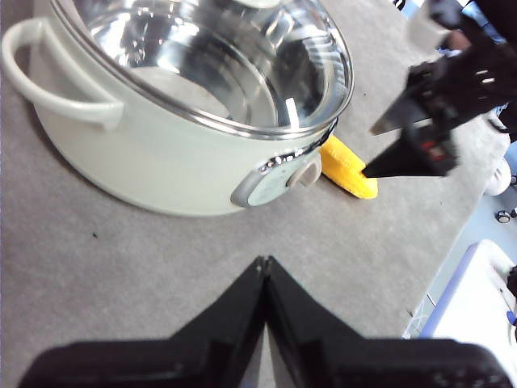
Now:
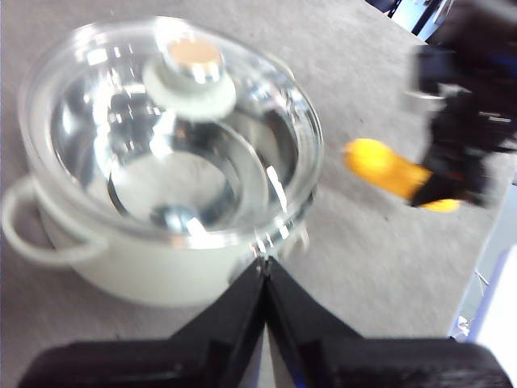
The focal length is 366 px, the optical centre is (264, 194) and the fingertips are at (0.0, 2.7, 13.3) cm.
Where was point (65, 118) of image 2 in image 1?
out of view
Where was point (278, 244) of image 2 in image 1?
[294, 161]
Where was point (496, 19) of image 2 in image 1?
out of view
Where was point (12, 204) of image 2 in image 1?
[17, 33]
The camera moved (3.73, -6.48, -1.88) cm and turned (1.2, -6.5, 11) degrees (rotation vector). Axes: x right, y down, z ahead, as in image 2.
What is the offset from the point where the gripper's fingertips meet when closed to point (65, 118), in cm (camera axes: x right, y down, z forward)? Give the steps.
In image 1: out of view, so can't triangulate
Estimated depth: about 30.3 cm
Right of the camera = (x - centre x) * depth / focal length = (65 - 264) * 30.3 / 366 = -16.5 cm
Down from the camera = (y - centre y) * depth / focal length = (118 - 194) * 30.3 / 366 = -6.3 cm
From the fingertips = (right, down, depth) - fingertips = (-16.5, -6.3, 30.3) - (0.0, 2.7, 13.3) = (-16.5, -9.0, 17.0) cm
Between the fingers? no
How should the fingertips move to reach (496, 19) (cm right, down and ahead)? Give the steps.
In image 1: out of view, so can't triangulate
Estimated depth: about 27.0 cm
Right of the camera = (x - centre x) * depth / focal length = (496 - 264) * 27.0 / 366 = 17.1 cm
Down from the camera = (y - centre y) * depth / focal length = (19 - 194) * 27.0 / 366 = -12.9 cm
From the fingertips = (right, down, depth) - fingertips = (17.1, -12.9, 27.0) - (0.0, 2.7, 13.3) = (17.1, -15.6, 13.7) cm
Between the fingers? no
